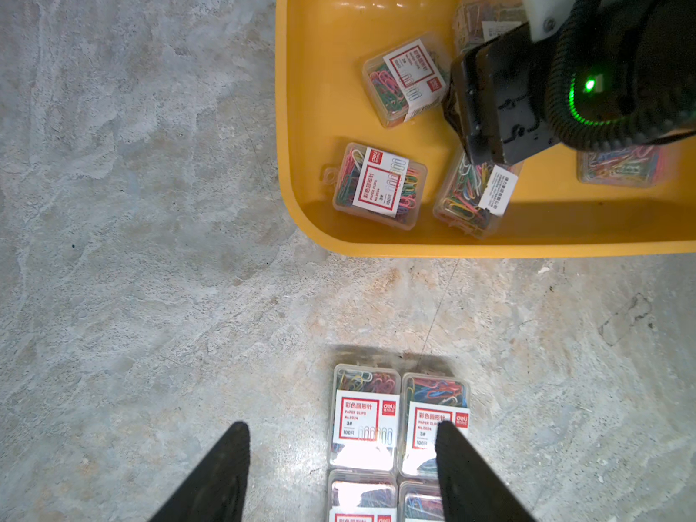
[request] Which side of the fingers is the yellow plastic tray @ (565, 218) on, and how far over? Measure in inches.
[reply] 8.0 in right
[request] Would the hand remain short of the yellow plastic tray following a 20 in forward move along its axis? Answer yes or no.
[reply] No
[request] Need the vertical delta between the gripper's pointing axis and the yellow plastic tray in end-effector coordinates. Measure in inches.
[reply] 0.2 in up
